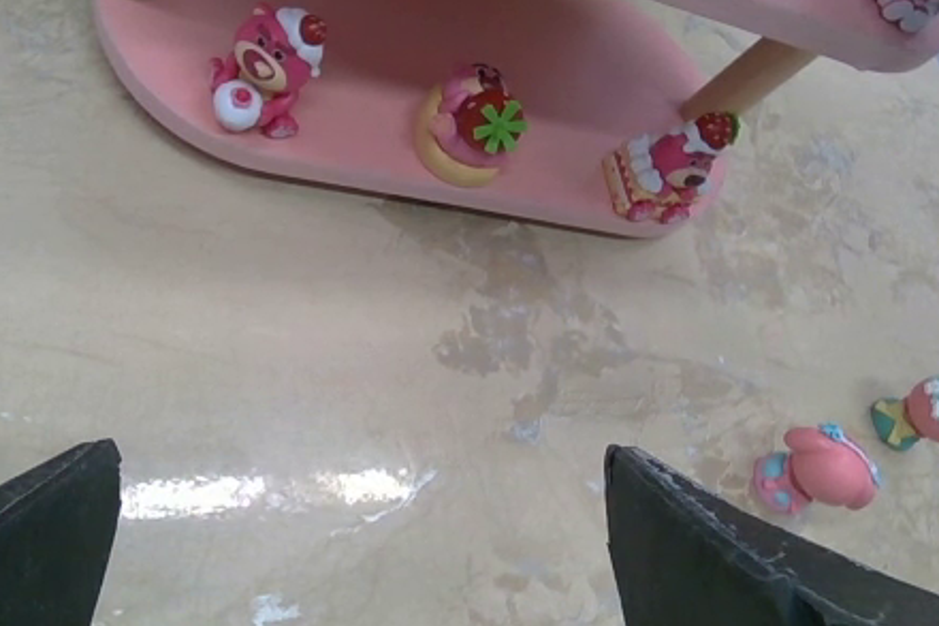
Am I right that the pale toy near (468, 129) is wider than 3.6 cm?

Yes

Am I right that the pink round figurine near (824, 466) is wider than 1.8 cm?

Yes

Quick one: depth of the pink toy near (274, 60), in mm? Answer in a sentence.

The distance from the camera to the pink toy near (274, 60) is 361 mm.

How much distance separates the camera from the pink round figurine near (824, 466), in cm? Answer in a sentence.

The distance from the camera to the pink round figurine near (824, 466) is 45.3 cm.

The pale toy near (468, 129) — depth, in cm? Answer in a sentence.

The estimated depth of the pale toy near (468, 129) from the camera is 40.3 cm.

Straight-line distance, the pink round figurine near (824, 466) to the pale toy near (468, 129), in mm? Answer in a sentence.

Going straight from the pink round figurine near (824, 466) to the pale toy near (468, 129) covers 268 mm.

